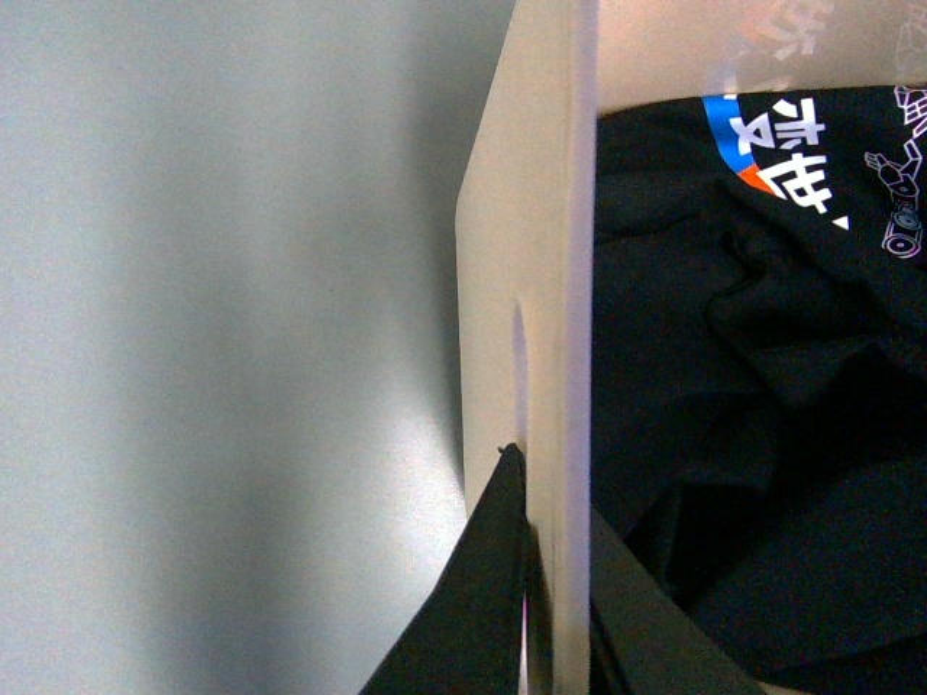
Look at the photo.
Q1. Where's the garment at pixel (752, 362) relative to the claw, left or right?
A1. My answer: right.

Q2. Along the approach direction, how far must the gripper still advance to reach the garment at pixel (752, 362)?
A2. 5.1 inches.

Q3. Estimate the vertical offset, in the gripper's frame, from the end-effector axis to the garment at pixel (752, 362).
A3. Shift 2.2 inches down.

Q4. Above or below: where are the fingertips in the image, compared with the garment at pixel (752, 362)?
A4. In the image, the fingertips are below the garment at pixel (752, 362).

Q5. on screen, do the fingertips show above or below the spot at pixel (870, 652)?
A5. The fingertips appear above the spot at pixel (870, 652) in the picture.

